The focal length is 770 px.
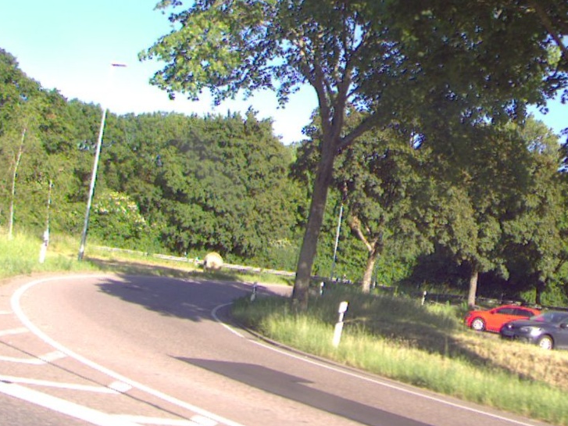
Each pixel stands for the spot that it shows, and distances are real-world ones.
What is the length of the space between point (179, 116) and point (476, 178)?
62078 mm

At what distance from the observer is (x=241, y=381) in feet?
33.1

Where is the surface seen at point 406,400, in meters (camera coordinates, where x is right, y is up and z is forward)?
(1.74, -2.56, 10.66)

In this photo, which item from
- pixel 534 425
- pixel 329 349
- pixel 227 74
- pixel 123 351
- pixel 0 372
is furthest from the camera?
pixel 227 74

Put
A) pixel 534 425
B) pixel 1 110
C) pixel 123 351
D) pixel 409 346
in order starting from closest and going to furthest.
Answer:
pixel 534 425 → pixel 123 351 → pixel 409 346 → pixel 1 110

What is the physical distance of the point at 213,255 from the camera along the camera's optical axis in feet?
213

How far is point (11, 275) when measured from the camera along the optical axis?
21263 mm

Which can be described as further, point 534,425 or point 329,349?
point 329,349

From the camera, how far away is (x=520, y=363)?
48.7ft

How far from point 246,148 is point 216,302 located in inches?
1870

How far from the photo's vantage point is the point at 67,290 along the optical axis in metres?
21.9

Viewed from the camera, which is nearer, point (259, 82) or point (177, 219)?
point (259, 82)

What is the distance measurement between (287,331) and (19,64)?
63.6 m

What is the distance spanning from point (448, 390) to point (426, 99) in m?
7.50

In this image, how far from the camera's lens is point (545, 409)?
1064cm

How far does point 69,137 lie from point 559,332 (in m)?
55.9

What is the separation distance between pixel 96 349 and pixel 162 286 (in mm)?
21608

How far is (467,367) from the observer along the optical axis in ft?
46.9

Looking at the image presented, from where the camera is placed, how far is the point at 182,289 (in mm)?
33608

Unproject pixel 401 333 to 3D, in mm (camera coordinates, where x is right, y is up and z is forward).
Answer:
(2983, -2923, 19164)

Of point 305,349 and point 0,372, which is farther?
point 305,349

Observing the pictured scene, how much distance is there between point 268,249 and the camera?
257 ft

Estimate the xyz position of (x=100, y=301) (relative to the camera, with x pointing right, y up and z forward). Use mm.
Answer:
(-4672, -2217, 20593)
